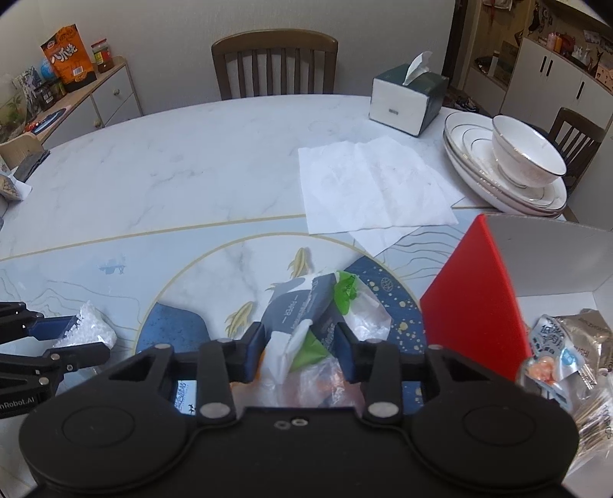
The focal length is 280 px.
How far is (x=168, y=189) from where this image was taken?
30.9cm

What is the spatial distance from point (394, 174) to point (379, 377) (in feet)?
0.95

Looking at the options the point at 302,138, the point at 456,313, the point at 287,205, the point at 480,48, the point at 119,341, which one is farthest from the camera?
the point at 480,48

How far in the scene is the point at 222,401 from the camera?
0.06 meters

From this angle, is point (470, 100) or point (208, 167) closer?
point (208, 167)

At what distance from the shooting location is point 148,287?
0.773 feet

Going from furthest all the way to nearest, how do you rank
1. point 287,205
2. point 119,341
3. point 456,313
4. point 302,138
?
point 302,138 > point 287,205 > point 119,341 > point 456,313

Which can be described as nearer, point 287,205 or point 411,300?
point 411,300

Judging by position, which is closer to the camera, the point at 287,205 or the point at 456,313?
the point at 456,313

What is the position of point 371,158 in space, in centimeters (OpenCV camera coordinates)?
(8.6, -12.7, 32.5)

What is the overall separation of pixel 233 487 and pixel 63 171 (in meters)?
0.56

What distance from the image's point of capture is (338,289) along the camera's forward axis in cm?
14.2

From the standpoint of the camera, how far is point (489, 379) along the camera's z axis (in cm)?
6.2

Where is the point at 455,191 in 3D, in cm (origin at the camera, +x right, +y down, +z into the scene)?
(18.7, -8.5, 30.2)

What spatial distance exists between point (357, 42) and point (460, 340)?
110.7cm

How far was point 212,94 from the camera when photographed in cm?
95.8

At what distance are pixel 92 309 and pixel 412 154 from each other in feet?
1.31

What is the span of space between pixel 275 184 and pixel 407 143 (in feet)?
0.66

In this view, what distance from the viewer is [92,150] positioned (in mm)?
384

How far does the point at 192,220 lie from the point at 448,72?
3.13 m

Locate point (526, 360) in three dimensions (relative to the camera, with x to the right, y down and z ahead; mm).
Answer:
(102, 44, 93)

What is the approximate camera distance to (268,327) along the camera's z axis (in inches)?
5.21

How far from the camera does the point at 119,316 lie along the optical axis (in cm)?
21.9
